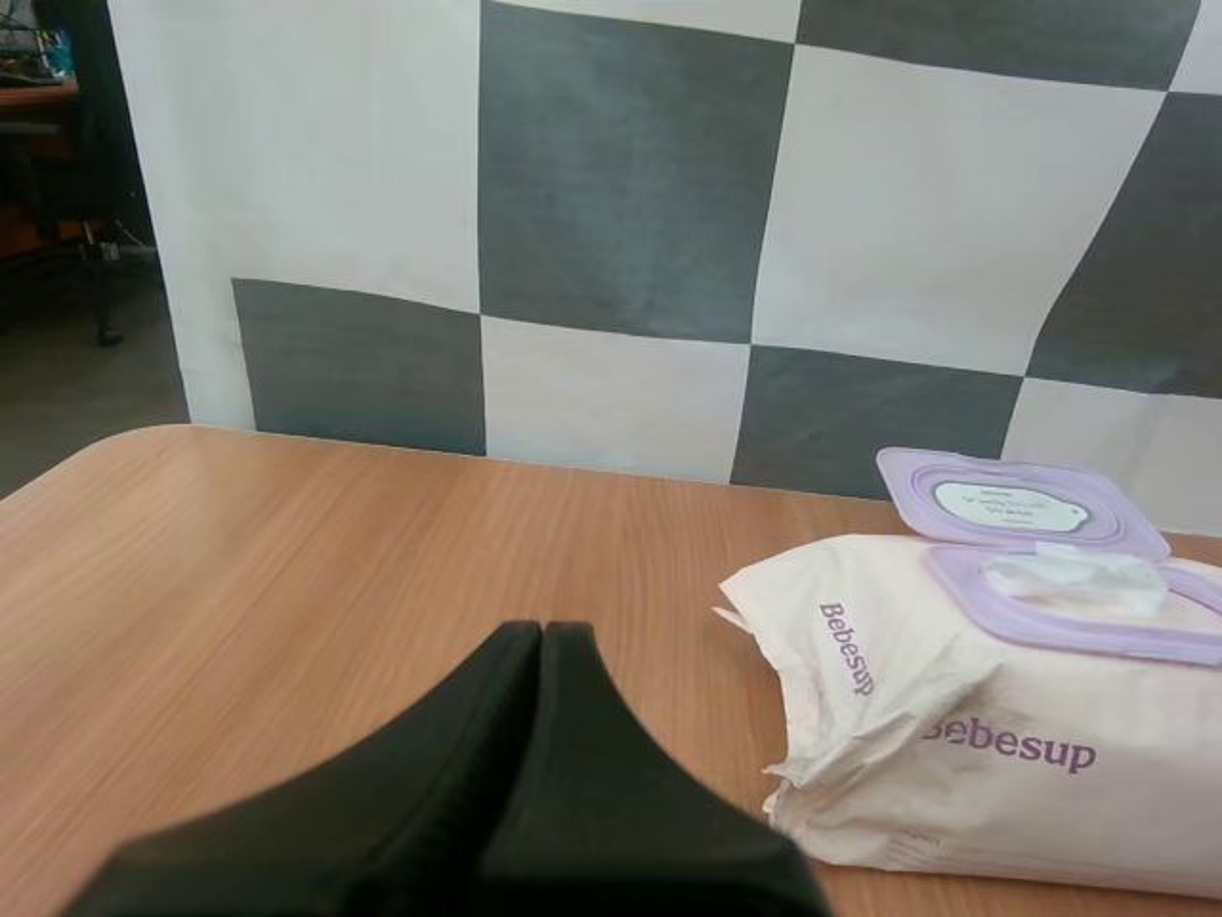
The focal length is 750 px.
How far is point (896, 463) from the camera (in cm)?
33.3
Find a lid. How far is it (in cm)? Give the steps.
Position in the image: (957, 497)
Endpoints: (888, 490), (1146, 520)
Size in pixels = √((1146 − 888)² + (520 − 490)²) = 260 px
Real size ≈ 11.0 cm
Depth = focal length × real size / size in pixels = 750 × 11.0 / 260 = 31.7 cm
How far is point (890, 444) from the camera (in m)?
0.437
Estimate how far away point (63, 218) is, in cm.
259.4
